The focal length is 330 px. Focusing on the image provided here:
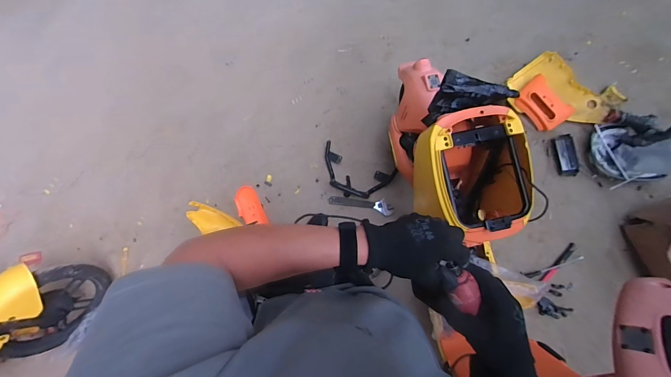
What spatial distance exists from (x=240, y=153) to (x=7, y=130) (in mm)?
1090

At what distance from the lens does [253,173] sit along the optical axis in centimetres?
150.8

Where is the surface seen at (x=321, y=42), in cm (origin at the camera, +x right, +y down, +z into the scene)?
(-6.6, -71.2, 159.2)

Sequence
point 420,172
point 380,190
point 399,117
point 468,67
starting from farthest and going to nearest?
point 468,67 → point 380,190 → point 399,117 → point 420,172

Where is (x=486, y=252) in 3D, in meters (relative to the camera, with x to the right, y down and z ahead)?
(0.556, 0.236, 1.198)

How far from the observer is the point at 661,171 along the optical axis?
1.433 metres

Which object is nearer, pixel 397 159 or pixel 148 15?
pixel 397 159

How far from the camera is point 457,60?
5.231 feet

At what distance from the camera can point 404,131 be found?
123.1cm

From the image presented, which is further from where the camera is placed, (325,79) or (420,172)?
(325,79)

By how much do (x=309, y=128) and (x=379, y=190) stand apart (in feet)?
1.451

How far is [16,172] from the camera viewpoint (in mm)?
1509

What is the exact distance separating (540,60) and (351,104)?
3.138ft

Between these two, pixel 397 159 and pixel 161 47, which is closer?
pixel 397 159

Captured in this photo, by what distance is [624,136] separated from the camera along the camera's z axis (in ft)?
4.844

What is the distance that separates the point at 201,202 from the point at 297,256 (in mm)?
1209

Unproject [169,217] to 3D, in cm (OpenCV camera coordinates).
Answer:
(-76.8, 13.2, 150.6)

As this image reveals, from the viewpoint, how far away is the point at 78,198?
4.925ft

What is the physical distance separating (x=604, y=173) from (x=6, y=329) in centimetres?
239.6

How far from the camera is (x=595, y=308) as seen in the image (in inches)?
55.63

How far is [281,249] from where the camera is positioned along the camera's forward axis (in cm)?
36.7

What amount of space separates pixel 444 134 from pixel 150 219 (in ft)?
4.356

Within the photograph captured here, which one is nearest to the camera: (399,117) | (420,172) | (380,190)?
(420,172)
